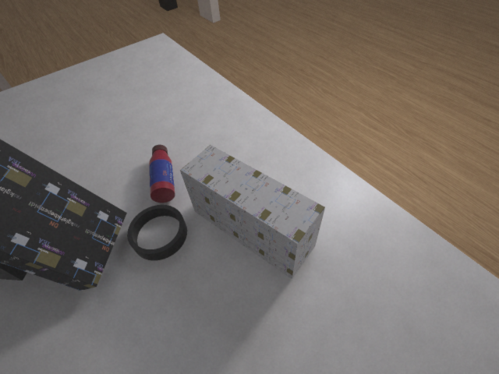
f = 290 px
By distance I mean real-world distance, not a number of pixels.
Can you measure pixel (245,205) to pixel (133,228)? 21.0 cm
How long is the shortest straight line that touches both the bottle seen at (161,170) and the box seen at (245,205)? 4.4 cm
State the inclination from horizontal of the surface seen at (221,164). 0 degrees
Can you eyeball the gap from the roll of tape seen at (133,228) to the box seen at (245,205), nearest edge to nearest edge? 2.4 cm
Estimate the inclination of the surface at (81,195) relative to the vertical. 33 degrees
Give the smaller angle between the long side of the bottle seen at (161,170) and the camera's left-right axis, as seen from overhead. 76 degrees
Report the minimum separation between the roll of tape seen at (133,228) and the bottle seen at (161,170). 2.0 cm
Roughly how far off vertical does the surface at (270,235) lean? 0 degrees
